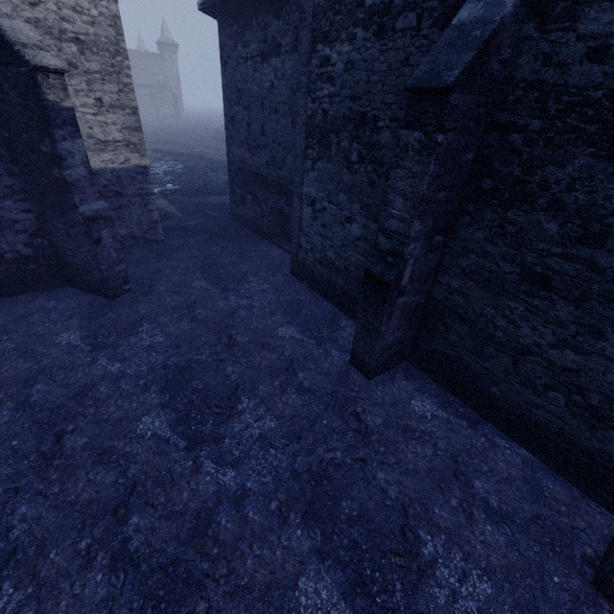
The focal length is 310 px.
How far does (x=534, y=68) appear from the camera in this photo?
3.67 m

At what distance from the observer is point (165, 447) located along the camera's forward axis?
4672mm

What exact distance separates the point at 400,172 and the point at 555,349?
331 centimetres

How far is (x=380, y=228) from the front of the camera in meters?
4.93

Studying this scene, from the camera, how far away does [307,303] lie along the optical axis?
8.38m

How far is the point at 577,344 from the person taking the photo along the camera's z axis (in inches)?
160

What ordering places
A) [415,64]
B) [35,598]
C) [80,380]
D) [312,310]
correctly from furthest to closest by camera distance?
[312,310] → [80,380] → [415,64] → [35,598]

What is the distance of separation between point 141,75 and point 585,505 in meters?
97.3

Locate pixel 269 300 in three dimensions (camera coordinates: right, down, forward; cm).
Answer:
(-103, -17, 838)

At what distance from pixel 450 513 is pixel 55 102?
958 centimetres

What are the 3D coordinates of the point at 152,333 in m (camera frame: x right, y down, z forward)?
(-3.49, 0.59, 6.91)

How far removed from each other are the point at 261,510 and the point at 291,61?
32.7 ft

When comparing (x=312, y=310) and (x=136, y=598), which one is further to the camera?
(x=312, y=310)

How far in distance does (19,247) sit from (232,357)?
599 cm

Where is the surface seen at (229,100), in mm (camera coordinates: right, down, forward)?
(-2832, -7581, 11258)

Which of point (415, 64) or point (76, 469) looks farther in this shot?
point (415, 64)

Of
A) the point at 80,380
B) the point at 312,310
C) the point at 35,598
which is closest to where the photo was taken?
the point at 35,598

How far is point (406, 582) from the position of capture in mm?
3500

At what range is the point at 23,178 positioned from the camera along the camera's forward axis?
269 inches

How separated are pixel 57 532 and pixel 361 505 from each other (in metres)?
3.76

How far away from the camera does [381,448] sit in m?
4.89

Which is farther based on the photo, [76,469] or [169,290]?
[169,290]

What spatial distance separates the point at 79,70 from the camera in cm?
822
